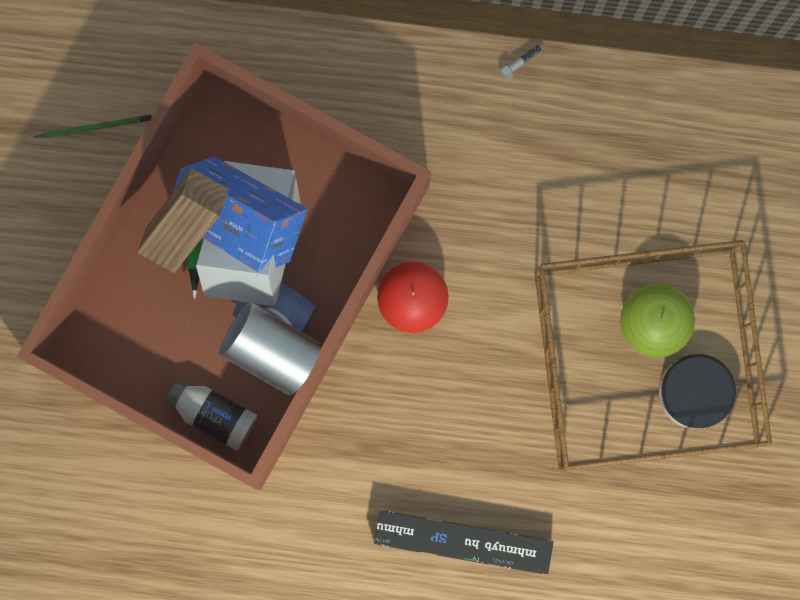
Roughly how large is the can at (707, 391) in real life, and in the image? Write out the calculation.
Physical size ≈ 8.6 cm
Edges: (659, 391), (735, 391)
Apparent size = 735 − 659 = 76 px
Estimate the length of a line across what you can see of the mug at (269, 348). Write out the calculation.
Physical size ≈ 7.3 cm
Edges: (254, 375), (288, 318)
Apparent size = √((288 − 254)² + (375 − 318)²) = 66 px
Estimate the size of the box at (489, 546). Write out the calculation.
Physical size ≈ 19.8 cm
Edges: (377, 527), (550, 557)
Apparent size = √((550 − 377)² + (557 − 527)²) = 176 px
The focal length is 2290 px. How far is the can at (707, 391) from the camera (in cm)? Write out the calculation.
Distance = focal length × physical size / apparent size = 2290 × 8.6 / 76 = 259.1 cm
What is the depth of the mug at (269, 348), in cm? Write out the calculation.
Distance = focal length × physical size / apparent size = 2290 × 7.3 / 66 = 253.3 cm
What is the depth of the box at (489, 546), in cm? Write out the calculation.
Distance = focal length × physical size / apparent size = 2290 × 19.8 / 176 = 257.6 cm
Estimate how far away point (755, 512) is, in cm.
262.5
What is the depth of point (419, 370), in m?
2.64
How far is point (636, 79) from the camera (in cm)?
266.8
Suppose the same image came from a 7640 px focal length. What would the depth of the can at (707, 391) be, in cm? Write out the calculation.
Distance = focal length × physical size / apparent size = 7640 × 8.6 / 76 = 864.5 cm
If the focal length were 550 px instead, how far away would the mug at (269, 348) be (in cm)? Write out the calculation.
Distance = focal length × physical size / apparent size = 550 × 7.3 / 66 = 60.8 cm
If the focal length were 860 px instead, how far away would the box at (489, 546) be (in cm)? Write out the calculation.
Distance = focal length × physical size / apparent size = 860 × 19.8 / 176 = 96.8 cm
